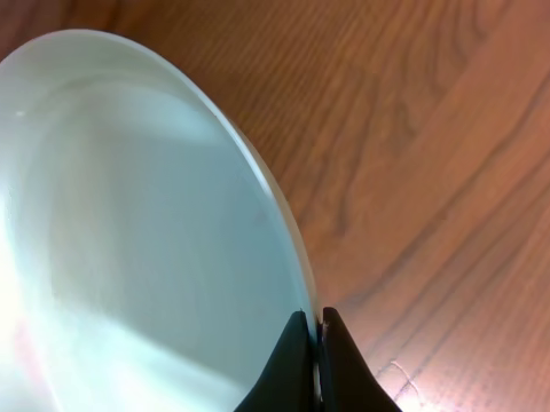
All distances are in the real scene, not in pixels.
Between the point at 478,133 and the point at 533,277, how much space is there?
0.313 ft

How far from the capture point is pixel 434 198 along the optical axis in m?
0.218

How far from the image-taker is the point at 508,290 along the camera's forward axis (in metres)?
0.213

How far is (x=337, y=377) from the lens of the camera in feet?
0.201

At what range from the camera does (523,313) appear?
212mm

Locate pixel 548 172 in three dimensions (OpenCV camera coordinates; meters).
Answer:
(0.174, -0.022, 0.222)

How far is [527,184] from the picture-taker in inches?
8.68

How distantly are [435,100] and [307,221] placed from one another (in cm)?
11.3

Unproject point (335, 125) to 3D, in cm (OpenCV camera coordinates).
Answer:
(3.7, -4.9, 22.2)

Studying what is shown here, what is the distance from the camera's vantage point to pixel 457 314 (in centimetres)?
21.2

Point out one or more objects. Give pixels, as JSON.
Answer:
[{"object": "clean-looking mint plate", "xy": [115, 230]}]

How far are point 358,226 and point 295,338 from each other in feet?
0.480

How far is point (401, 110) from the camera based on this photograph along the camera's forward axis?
0.736 feet

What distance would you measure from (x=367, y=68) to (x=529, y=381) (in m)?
0.214

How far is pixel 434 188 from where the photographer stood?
219mm
